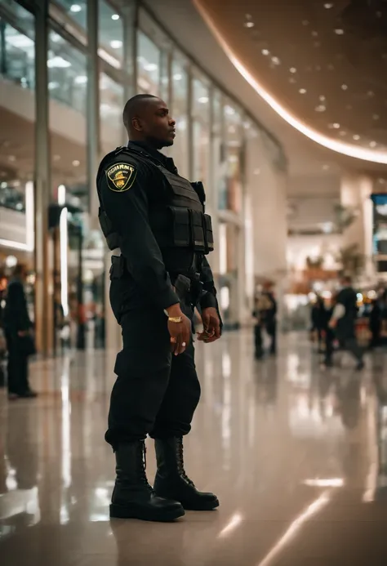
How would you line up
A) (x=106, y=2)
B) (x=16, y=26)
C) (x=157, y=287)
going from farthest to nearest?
1. (x=106, y=2)
2. (x=16, y=26)
3. (x=157, y=287)

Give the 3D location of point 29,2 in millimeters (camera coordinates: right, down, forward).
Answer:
(-2784, -4776, 15641)

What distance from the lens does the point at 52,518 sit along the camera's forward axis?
3.39 metres

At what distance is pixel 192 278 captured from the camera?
340cm

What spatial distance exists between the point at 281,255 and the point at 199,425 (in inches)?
1100

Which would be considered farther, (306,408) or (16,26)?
(16,26)

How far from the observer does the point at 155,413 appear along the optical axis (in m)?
3.24

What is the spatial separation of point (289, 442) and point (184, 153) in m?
21.0

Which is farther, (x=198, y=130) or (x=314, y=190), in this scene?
(x=198, y=130)

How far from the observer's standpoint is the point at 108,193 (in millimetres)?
3195

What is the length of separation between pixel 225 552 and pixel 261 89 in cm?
644

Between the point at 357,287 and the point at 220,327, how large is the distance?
1408 cm

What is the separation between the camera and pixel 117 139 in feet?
63.1

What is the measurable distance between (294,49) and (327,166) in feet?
12.9

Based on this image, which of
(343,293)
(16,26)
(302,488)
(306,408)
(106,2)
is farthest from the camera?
(106,2)

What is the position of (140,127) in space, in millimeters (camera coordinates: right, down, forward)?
(-192, -565, 3350)

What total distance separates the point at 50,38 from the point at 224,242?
16258 mm

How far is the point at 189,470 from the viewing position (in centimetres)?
446

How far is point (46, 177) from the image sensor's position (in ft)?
54.0

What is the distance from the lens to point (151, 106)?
10.9 feet

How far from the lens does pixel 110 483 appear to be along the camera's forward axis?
4078 millimetres

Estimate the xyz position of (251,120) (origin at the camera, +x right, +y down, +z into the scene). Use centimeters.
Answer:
(113, -318, 1798)

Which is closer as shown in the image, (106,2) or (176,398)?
(176,398)
